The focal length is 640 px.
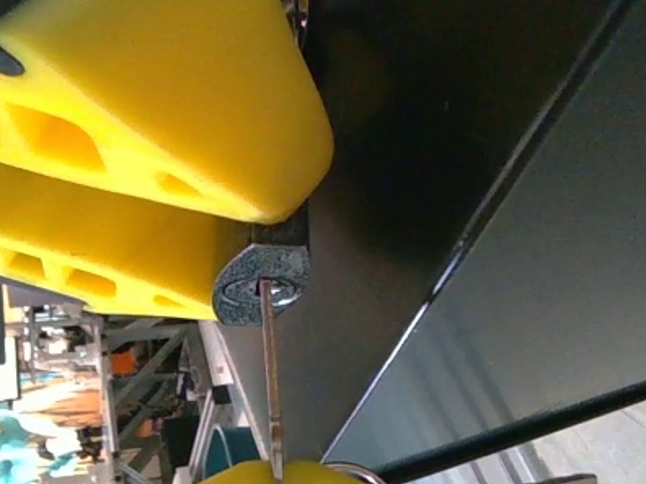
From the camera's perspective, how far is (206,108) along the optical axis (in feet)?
0.233

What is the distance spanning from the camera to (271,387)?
0.293 feet

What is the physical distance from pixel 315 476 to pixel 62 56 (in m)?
0.060

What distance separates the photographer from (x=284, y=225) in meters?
0.083

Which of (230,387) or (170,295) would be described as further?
(230,387)

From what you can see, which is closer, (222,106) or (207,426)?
(222,106)

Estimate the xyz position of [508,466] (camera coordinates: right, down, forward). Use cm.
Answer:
(10.1, 12.3, 35.5)

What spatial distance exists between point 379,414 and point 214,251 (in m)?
0.045

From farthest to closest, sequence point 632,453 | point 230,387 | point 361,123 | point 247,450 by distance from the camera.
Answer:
point 230,387 > point 247,450 > point 632,453 > point 361,123

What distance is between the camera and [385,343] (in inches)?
4.02

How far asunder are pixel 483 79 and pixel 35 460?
154.62 inches

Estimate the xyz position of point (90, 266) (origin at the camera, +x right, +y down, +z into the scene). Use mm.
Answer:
(-38, 4, 103)

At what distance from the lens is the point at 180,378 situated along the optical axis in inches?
142.42

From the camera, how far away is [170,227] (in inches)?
4.24

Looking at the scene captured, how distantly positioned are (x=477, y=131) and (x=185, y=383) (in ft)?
12.212

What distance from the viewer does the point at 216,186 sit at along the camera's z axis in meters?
0.073

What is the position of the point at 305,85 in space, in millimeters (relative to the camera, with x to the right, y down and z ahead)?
(-2, -20, 81)

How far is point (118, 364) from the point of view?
353.3cm

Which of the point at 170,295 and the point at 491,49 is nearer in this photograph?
the point at 491,49

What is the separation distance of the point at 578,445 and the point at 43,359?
3.523 metres

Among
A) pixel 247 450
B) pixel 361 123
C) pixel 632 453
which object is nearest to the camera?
pixel 361 123

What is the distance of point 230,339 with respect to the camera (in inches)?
6.50

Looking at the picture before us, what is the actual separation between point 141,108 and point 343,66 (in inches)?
1.69
